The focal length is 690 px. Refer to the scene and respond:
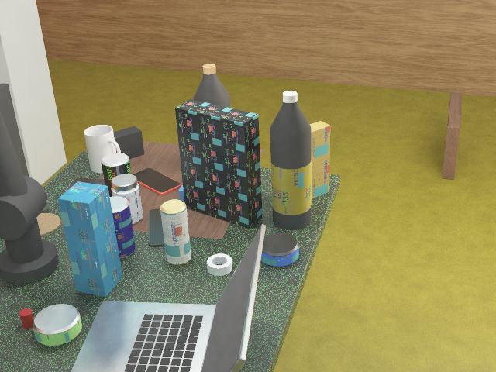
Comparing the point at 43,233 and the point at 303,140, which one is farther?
the point at 43,233

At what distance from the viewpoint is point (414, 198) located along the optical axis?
2.900m

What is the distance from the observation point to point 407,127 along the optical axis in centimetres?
351.4

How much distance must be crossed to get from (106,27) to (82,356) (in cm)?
355.5

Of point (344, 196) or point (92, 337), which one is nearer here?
point (92, 337)

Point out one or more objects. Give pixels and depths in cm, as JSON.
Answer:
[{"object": "bottle", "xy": [291, 166], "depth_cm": 147.6}]

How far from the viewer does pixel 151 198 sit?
1.707 m

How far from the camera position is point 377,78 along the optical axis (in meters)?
3.994

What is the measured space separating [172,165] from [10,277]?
58.0 cm

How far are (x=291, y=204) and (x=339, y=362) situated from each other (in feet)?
2.502

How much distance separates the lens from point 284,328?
4.168 ft

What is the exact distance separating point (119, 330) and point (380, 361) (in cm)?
105.9

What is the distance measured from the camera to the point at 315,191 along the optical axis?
5.470 feet

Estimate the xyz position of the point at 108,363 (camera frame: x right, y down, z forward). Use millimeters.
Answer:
(-239, 306, 1190)

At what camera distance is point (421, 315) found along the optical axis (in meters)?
2.246

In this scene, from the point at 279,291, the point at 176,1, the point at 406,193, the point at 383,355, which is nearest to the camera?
the point at 279,291

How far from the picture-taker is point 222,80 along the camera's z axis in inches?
166.43

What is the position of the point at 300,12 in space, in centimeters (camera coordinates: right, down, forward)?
(30.0, -99.7, 396.2)
